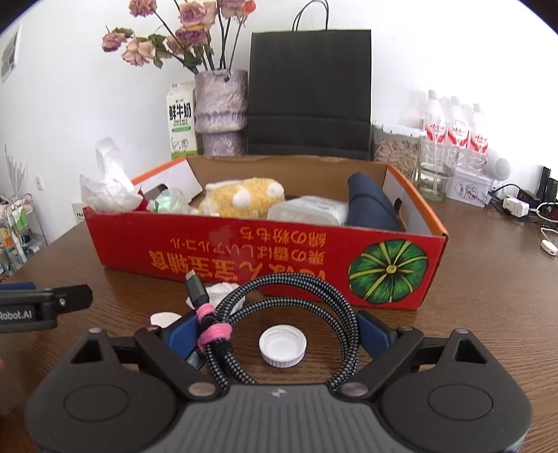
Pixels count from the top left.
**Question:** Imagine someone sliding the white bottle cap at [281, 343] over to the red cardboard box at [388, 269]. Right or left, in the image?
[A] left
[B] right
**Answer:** [B] right

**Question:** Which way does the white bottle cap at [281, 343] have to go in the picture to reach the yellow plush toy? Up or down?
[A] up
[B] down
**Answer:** [A] up

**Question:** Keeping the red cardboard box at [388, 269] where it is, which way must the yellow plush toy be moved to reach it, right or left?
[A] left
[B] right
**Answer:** [B] right

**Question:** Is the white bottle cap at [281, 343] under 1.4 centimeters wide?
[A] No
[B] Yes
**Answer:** [A] No

